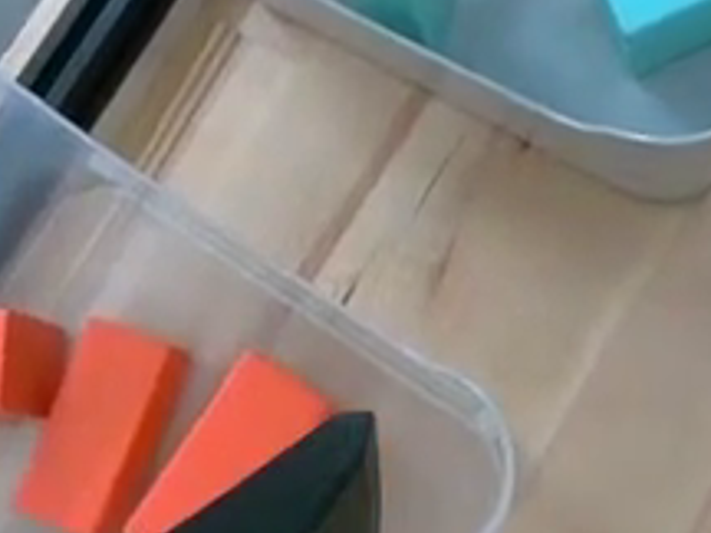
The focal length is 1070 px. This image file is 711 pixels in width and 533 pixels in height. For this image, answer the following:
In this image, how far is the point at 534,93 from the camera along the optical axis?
32.8 centimetres

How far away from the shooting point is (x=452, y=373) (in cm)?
31.8

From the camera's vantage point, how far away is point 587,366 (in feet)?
1.009

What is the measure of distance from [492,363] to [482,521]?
0.046 metres

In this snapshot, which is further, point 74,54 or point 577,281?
point 74,54

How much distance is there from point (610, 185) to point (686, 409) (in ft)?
0.231

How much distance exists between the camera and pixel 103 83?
368 mm

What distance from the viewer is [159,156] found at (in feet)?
1.189

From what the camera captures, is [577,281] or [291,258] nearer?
[577,281]

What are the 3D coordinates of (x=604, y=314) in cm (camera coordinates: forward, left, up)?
(31.0, -7.4, -1.4)

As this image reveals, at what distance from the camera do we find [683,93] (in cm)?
31.5

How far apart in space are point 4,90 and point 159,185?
0.064 meters

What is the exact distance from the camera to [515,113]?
286 millimetres

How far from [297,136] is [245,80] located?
28 millimetres

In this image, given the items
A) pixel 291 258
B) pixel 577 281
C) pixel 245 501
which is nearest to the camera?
pixel 245 501

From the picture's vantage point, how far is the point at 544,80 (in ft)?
1.077

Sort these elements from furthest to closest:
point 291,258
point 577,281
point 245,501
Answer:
point 291,258
point 577,281
point 245,501

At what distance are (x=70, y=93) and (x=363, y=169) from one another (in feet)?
0.325

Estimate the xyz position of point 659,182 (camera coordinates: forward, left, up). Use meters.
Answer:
(0.287, -0.085, 0.023)

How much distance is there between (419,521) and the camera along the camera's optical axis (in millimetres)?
312

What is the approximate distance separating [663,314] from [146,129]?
179 millimetres

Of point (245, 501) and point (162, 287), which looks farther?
point (162, 287)

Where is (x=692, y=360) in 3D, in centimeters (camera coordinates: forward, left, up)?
(29.9, -9.8, -2.7)
